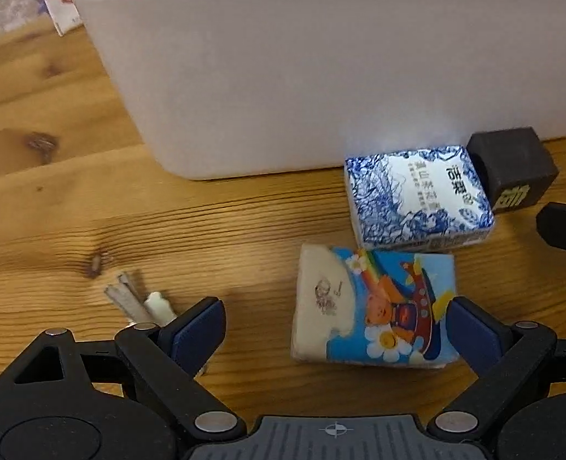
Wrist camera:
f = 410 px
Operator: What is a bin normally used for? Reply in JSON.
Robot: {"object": "bin", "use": "holding or storing things"}
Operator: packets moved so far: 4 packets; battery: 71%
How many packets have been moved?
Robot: 4 packets have been moved so far.
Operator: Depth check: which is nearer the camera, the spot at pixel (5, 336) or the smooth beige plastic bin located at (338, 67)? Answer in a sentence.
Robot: The smooth beige plastic bin located at (338, 67) is in front.
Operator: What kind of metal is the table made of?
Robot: It's wood, not metal.
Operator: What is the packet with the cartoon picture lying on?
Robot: The packet with the cartoon picture is lying on the wooden table.
